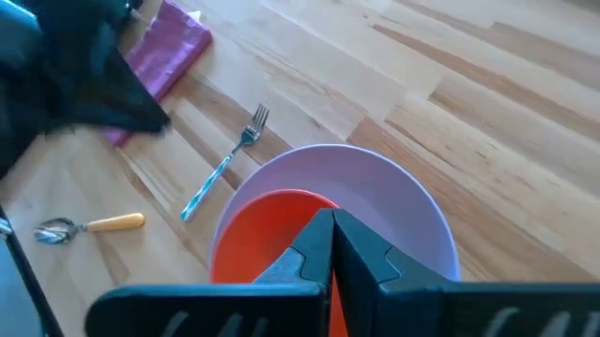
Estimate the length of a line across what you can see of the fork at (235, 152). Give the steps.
True span ≈ 18.3 cm
Edge pixels: (186, 220), (267, 109)
Apparent span = √((267 − 186)² + (220 − 109)²) = 137 px
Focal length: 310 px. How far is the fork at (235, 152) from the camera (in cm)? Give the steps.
Distance = focal length × true span ÷ apparent span = 310 × 18.3 ÷ 137 = 41.4 cm
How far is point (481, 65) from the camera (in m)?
0.330
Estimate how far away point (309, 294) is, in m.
0.036
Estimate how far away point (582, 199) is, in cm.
27.1
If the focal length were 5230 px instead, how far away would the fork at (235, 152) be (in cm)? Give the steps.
Distance = focal length × true span ÷ apparent span = 5230 × 18.3 ÷ 137 = 698.6 cm
